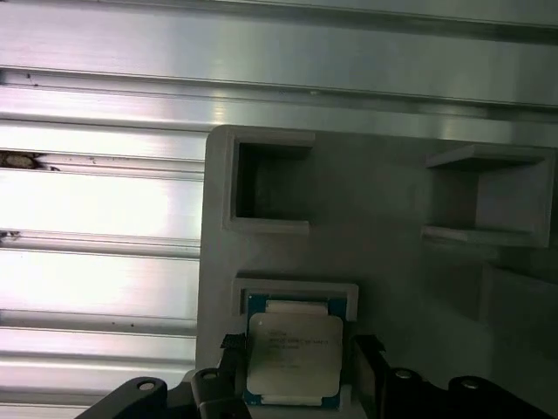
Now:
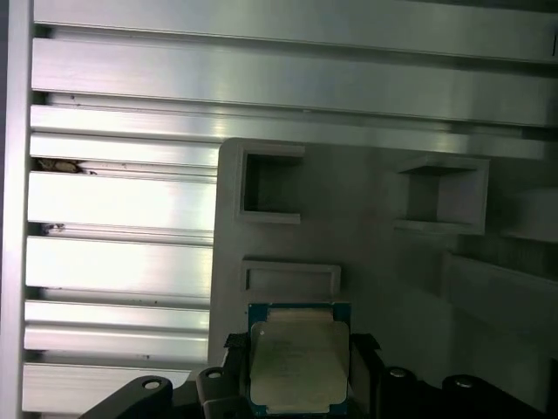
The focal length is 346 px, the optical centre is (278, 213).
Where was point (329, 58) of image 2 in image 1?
[342, 27]
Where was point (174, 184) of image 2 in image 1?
[153, 182]
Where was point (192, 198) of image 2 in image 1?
[174, 200]
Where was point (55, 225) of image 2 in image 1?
[8, 233]
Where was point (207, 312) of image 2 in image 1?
[193, 338]
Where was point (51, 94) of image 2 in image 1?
[4, 72]
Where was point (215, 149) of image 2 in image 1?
[202, 139]
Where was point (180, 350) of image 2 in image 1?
hidden
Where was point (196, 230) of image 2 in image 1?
[180, 238]
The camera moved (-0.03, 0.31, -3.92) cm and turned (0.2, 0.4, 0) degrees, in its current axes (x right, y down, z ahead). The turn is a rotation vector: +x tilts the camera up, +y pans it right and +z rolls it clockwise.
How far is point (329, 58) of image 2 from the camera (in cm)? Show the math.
Same point in image 1: (342, 27)
Lens distortion: small
With the camera's turn undone = (342, 27) rotated by (-0.2, -0.4, 0) degrees = (339, 29)
Shift in y = 29 − 58 = -29 px
Pixels from centre = 29 − 213 = -184 px
Depth = (focal length × move down − pixels from centre × move ahead) / shift = (346 × 0.31 − (-184) × (-3.92)) / (-29) = (107.26 − 721.28) / (-29) = -614.02 / (-29) = 21.2 cm
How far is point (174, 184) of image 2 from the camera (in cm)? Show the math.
Same point in image 1: (153, 182)
Lens distortion: small
With the camera's turn undone = (153, 182) rotated by (-0.2, -0.4, 0) degrees = (150, 183)
Shift in x = 150 − 174 = -24 px
Pixels from centre = 150 − 278 = -128 px
Depth = (focal length × move right − pixels from centre × move ahead) / shift = (346 × (-0.03) − (-128) × (-3.92)) / (-24) = (-10.38 − 501.76) / (-24) = -512.14 / (-24) = 21.3 cm
